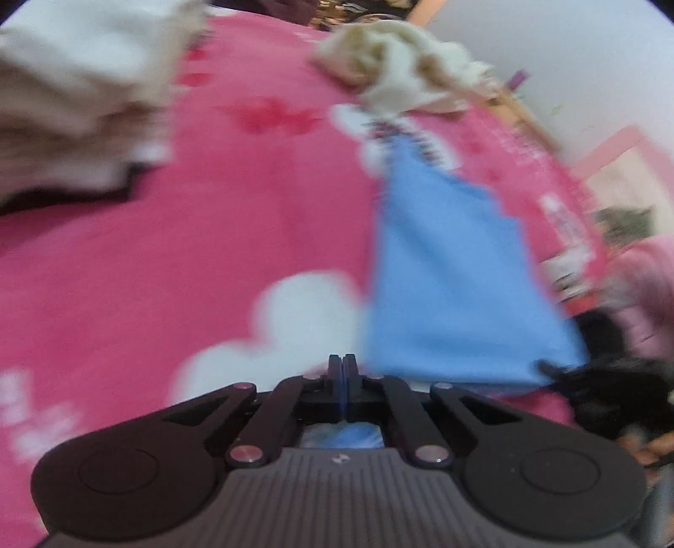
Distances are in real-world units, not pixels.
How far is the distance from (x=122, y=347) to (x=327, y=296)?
0.149 metres

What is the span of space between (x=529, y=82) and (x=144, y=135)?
6.266ft

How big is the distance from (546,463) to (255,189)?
26.6 cm

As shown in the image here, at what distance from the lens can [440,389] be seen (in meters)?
0.090

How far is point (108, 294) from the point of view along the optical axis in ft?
0.531

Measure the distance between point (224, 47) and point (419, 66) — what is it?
12.88 inches

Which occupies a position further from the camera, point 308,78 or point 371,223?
point 308,78

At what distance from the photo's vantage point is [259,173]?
10.39 inches

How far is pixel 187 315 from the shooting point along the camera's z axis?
0.183 m

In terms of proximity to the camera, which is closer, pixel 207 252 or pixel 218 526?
pixel 218 526

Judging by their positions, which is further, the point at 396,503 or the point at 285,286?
the point at 285,286

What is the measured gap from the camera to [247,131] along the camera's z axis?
0.285 metres

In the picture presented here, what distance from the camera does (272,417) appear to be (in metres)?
0.076

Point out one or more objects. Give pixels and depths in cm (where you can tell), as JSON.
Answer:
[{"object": "pink floral blanket", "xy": [210, 252], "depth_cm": 20.9}, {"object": "light blue garment", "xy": [455, 269]}]

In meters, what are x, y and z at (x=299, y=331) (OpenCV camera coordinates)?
(-0.028, 0.027, 0.214)

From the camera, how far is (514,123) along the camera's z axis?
1.205 meters

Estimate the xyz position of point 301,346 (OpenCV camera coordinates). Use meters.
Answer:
(-0.027, 0.037, 0.209)

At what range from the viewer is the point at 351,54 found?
1.389ft
